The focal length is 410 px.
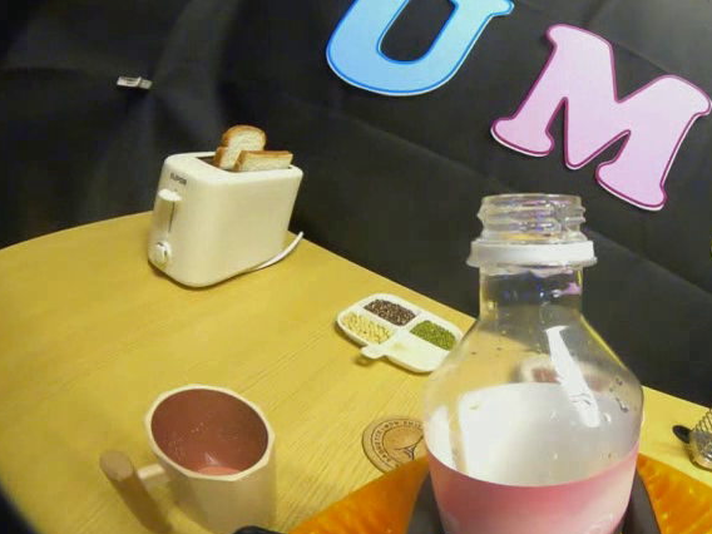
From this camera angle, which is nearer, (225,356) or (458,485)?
(458,485)

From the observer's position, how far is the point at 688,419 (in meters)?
0.438

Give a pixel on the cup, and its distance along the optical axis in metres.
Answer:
(213, 451), 0.239 metres

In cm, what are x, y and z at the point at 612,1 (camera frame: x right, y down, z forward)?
(37.7, -57.7, 49.3)

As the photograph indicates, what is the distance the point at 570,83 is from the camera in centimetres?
55.8

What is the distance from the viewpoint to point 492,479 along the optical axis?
0.080 metres

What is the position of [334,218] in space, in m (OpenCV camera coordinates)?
(-0.045, -0.101, 0.776)

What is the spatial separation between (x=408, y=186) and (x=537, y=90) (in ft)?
0.951

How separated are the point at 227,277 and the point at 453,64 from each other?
20.89 inches

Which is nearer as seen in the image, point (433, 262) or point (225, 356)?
point (225, 356)

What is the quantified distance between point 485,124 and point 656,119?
0.296 m

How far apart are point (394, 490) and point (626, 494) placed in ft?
0.231

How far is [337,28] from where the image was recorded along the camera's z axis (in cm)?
70.2

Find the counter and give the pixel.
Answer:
[65,345]

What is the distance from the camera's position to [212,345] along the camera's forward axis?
1.428 feet

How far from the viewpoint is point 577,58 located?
1.782 ft

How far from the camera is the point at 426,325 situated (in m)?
0.533

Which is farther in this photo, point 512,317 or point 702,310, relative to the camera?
point 702,310

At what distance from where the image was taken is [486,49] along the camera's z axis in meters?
0.602
